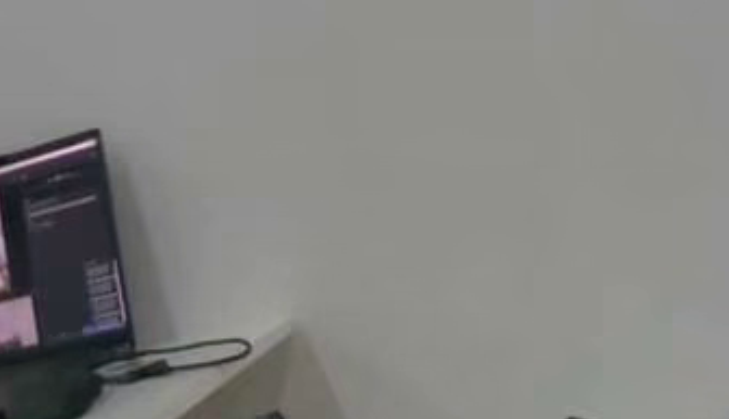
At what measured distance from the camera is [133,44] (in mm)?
855

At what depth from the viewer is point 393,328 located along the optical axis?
780 mm

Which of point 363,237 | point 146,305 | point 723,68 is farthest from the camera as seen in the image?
point 146,305

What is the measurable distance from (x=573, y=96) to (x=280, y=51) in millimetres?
319

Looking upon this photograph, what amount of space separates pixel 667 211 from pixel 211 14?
0.535 meters

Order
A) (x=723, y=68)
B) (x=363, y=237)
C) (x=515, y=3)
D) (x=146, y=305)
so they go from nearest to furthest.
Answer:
1. (x=723, y=68)
2. (x=515, y=3)
3. (x=363, y=237)
4. (x=146, y=305)

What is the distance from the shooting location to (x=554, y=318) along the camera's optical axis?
28.67 inches

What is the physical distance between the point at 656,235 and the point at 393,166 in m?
0.278

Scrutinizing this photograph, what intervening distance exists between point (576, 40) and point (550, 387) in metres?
0.355

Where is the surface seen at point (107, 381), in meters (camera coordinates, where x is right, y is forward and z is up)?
(-0.240, 0.669, -0.160)

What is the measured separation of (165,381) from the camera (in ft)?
2.055

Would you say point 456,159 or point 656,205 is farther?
point 456,159

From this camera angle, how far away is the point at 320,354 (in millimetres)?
808

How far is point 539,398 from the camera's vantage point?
0.736 metres

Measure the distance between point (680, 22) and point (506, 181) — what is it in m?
0.223

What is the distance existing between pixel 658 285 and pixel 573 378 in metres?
0.129

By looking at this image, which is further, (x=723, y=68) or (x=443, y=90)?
(x=443, y=90)

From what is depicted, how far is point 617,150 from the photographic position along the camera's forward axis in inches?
27.65

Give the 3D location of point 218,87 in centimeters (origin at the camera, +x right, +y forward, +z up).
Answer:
(-16.5, 82.6, 13.6)

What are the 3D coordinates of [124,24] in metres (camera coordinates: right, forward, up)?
(-0.278, 0.857, 0.213)

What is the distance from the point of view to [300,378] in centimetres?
81.5

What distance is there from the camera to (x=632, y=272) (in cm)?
70.4

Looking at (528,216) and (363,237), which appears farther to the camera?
(363,237)
